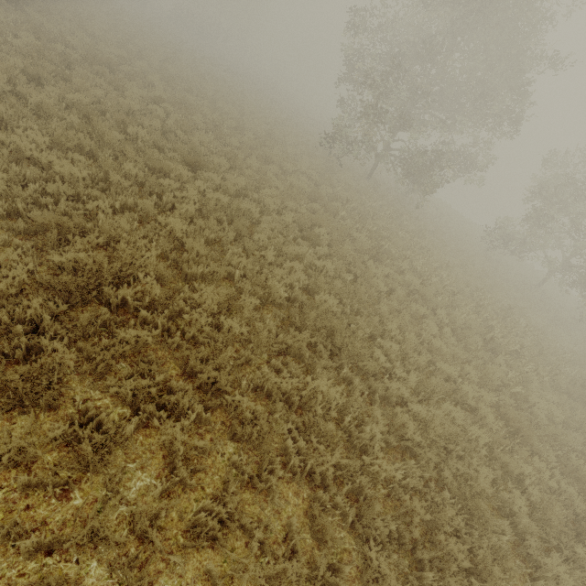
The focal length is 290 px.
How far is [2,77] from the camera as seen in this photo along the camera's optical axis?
773cm

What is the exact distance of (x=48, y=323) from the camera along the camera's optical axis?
388 centimetres

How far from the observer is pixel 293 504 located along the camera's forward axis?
3912mm

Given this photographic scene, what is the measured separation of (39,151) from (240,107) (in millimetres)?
16545

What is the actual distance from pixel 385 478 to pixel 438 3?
847 inches

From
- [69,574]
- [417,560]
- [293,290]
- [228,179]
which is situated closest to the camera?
[69,574]

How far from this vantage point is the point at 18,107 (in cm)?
696

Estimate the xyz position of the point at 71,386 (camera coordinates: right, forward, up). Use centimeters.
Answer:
(-273, 362, -116)

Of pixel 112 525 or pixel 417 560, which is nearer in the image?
pixel 112 525

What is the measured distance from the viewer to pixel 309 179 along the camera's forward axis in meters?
15.4

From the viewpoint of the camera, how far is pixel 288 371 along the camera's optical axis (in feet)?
17.5

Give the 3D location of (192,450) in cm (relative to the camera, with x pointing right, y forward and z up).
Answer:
(-119, 348, -187)

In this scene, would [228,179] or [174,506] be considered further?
[228,179]

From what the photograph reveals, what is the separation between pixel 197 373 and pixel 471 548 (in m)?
4.93

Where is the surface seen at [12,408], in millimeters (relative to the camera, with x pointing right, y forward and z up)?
(-3165, 3305, -1306)

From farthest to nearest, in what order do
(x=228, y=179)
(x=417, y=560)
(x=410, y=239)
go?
(x=410, y=239), (x=228, y=179), (x=417, y=560)

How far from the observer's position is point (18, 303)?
4051 millimetres

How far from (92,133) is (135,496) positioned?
8.78 m

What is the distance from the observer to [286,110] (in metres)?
29.7

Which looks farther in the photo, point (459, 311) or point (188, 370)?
point (459, 311)

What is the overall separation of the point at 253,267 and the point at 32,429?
4675 millimetres
